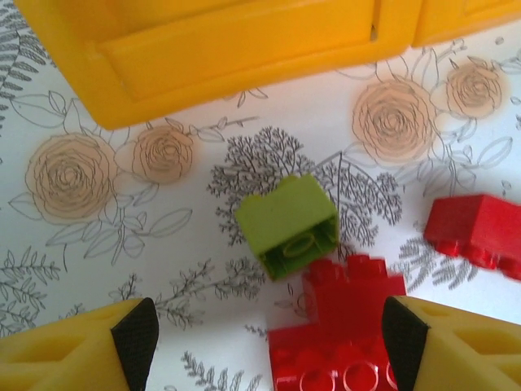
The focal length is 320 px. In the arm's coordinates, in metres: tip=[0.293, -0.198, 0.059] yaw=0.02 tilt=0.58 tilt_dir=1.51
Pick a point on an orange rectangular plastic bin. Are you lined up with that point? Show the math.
Orange rectangular plastic bin: at (140, 60)
Spot straight below the gripper: (263, 287)
Offset right in the image ≈ -0.040 m
Offset up in the image ≈ 0.080 m
Image right, in the arm's axes = (cos(yaw), sin(yaw)) = (cos(0.02), sin(0.02)) = (1.000, 0.020)
Image up, in the arm's axes = (-sin(yaw), cos(yaw)) = (-0.020, 1.000)
Move = offset right × image right + offset up × image up = -0.040 × (1.000, 0.020) + 0.080 × (-0.020, 1.000) = (-0.042, 0.079) m
Target = tip + move = (0.293, -0.198) + (-0.042, 0.079) = (0.251, -0.119) m
Distance to move = √((-0.042)² + 0.079²) = 0.089 m
Lined up (within 0.02 m)? 0.089 ≥ 0.02, so no
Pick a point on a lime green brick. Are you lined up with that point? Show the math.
Lime green brick: at (288, 224)
Spot straight below the gripper: (263, 287)
Offset right in the image ≈ 0.008 m
Offset up in the image ≈ 0.027 m
Image right, in the arm's axes = (cos(yaw), sin(yaw)) = (cos(0.02), sin(0.02)) = (1.000, 0.020)
Image up, in the arm's axes = (-sin(yaw), cos(yaw)) = (-0.020, 1.000)
Move = offset right × image right + offset up × image up = 0.008 × (1.000, 0.020) + 0.027 × (-0.020, 1.000) = (0.007, 0.027) m
Target = tip + move = (0.293, -0.198) + (0.007, 0.027) = (0.300, -0.171) m
Distance to move = √(0.007² + 0.027²) = 0.028 m
Lined up (within 0.02 m)? 0.028 ≥ 0.02, so no
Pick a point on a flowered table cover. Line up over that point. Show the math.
Flowered table cover: at (120, 215)
Spot straight below the gripper: (263, 287)
Offset right in the image ≈ -0.062 m
Offset up in the image ≈ 0.032 m
Image right, in the arm's axes = (cos(yaw), sin(yaw)) = (cos(0.02), sin(0.02)) = (1.000, 0.020)
Image up, in the arm's axes = (-sin(yaw), cos(yaw)) = (-0.020, 1.000)
Move = offset right × image right + offset up × image up = -0.062 × (1.000, 0.020) + 0.032 × (-0.020, 1.000) = (-0.063, 0.031) m
Target = tip + move = (0.293, -0.198) + (-0.063, 0.031) = (0.230, -0.167) m
Distance to move = √((-0.063)² + 0.031²) = 0.070 m
Lined up before moving (within 0.02 m)? 0.070 ≥ 0.02, so no
